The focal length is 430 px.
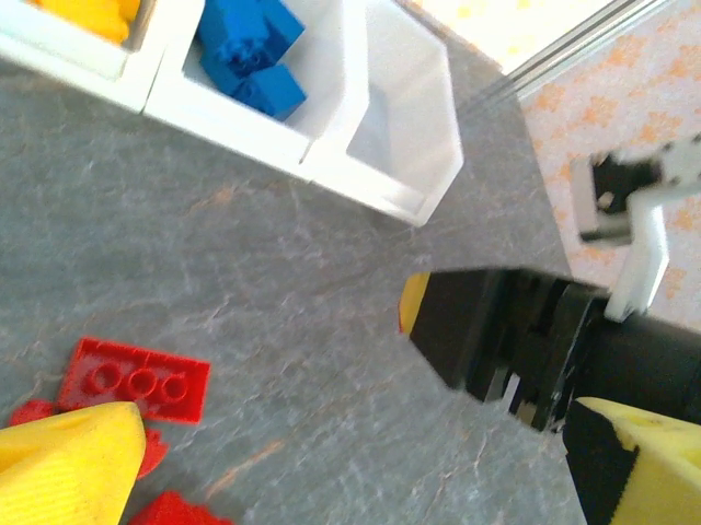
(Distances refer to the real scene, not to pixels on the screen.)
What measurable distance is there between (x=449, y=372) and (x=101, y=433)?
0.482 feet

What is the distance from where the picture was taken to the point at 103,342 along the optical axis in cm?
20.2

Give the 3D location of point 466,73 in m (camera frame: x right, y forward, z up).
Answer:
(0.179, 0.635, 0.282)

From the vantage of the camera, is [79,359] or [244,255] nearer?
[79,359]

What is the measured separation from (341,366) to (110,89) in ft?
0.750

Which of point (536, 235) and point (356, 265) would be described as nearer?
point (356, 265)

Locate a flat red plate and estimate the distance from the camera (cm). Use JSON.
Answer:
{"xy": [134, 380], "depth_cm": 21.0}

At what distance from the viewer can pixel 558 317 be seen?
164 mm

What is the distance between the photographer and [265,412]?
10.55 inches

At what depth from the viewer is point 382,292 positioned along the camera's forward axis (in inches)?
14.58

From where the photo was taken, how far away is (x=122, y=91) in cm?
23.8

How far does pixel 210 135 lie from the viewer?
0.271 m

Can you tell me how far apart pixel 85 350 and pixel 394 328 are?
23.3 cm

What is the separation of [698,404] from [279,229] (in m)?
0.255

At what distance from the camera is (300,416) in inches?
11.14

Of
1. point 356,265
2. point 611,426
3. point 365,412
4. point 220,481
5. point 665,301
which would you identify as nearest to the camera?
point 611,426

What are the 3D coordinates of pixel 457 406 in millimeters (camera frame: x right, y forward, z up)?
(101, 385, -128)

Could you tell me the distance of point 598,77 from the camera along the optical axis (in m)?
0.699
